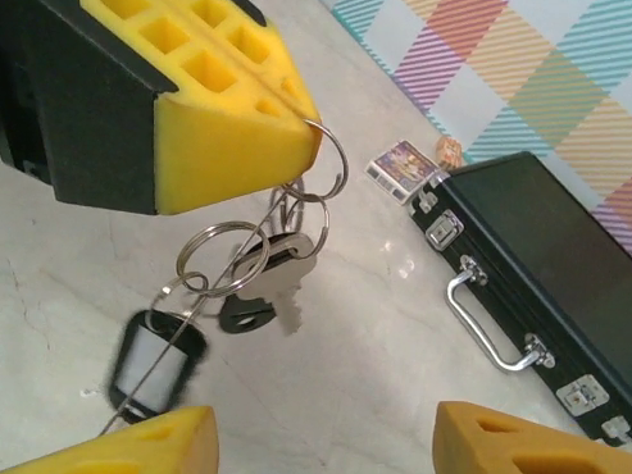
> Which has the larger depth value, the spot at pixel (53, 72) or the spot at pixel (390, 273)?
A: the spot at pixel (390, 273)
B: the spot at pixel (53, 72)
A
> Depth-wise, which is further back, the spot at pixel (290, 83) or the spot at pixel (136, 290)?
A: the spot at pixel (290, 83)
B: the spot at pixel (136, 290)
B
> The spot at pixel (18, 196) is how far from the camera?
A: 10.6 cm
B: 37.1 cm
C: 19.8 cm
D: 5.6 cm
B
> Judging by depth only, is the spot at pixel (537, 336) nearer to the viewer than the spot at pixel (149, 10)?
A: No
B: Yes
A
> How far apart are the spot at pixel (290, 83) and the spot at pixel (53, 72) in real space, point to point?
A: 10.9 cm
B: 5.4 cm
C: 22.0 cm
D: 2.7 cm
B
